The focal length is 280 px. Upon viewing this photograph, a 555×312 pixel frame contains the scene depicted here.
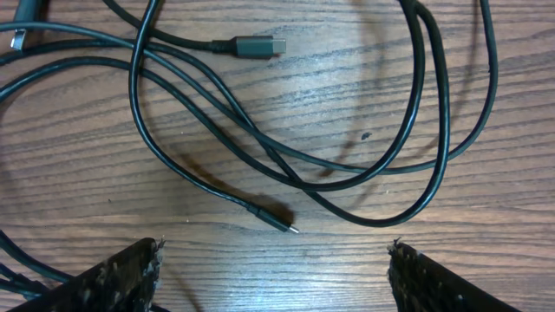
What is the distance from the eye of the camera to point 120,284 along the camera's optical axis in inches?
2.89

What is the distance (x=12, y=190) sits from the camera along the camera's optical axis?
0.585 feet

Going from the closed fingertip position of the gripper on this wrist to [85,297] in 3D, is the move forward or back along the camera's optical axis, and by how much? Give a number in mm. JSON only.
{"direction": "back", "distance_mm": 34}

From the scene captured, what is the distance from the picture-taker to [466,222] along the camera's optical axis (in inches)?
7.77

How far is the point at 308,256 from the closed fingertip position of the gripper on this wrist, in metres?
0.109

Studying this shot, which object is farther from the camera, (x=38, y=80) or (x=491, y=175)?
(x=491, y=175)

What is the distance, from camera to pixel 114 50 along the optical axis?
0.168 meters

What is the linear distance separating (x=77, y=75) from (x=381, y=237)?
0.730ft

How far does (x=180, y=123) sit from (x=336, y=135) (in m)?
0.099

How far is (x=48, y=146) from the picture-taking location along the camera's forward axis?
17.5 cm

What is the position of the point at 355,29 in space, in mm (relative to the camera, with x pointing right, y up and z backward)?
(48, 79, -173)

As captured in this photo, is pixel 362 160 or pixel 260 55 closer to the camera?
pixel 260 55

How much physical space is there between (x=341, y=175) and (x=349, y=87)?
57 mm

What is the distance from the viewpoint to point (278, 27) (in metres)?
0.170

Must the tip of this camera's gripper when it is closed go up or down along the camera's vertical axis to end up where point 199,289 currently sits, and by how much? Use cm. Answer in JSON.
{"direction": "down", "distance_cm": 5.9}

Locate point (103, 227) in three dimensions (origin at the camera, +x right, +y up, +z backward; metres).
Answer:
(-0.116, -0.047, -0.185)

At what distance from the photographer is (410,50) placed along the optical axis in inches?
6.94

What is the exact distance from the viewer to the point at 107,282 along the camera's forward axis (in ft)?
0.223

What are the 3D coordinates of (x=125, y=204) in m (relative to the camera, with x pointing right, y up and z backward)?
(-0.100, -0.031, -0.183)

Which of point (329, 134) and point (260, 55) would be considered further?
point (329, 134)

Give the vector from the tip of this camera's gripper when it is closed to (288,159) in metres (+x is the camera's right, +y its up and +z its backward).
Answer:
(0.007, 0.032, -0.088)

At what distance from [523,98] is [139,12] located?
0.250 metres

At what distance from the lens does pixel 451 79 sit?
0.180 m

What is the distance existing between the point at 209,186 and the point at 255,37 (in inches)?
3.69

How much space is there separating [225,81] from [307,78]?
51 millimetres
